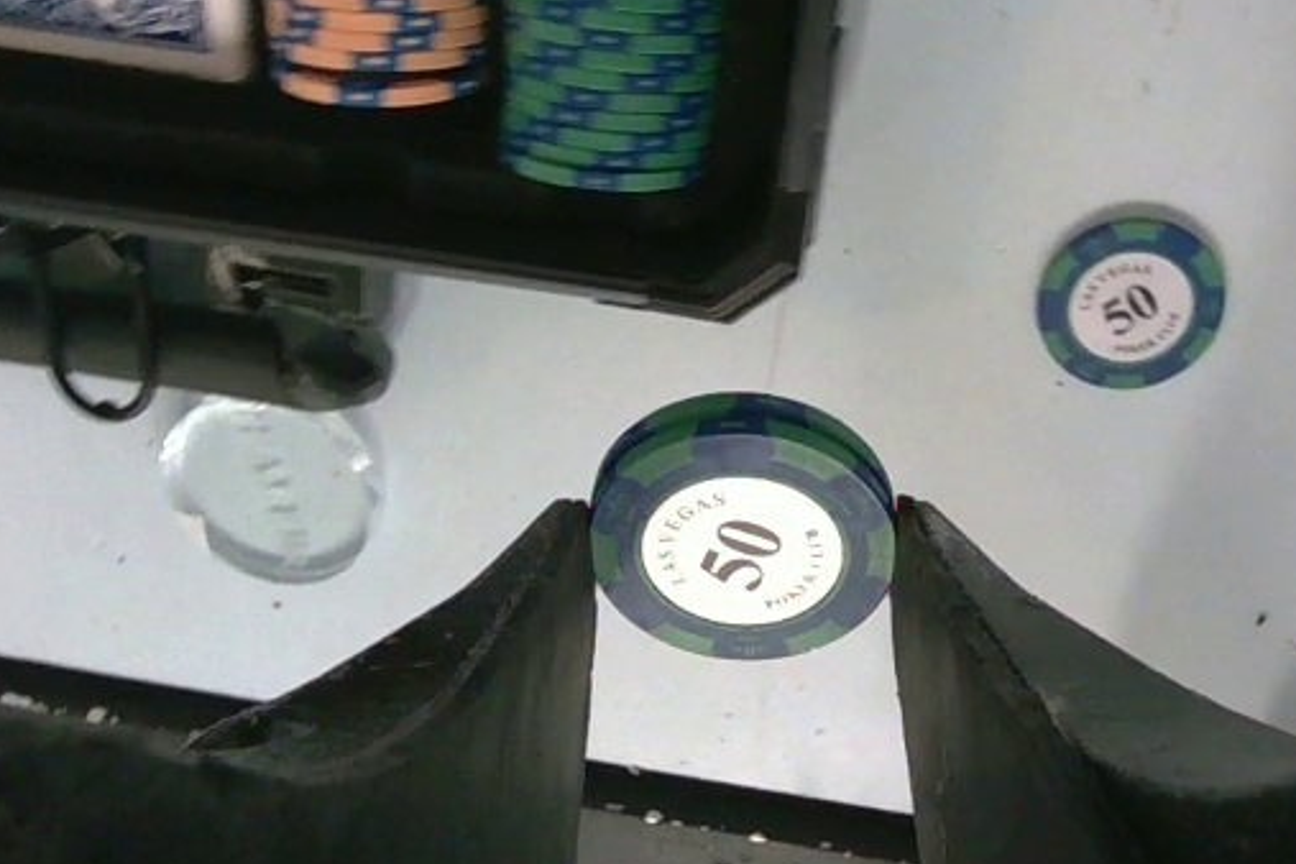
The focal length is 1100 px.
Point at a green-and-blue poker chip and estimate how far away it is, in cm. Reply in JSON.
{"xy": [1128, 297], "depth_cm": 24.0}
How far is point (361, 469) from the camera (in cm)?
28.5
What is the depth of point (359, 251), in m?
0.204
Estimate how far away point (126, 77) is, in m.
0.216
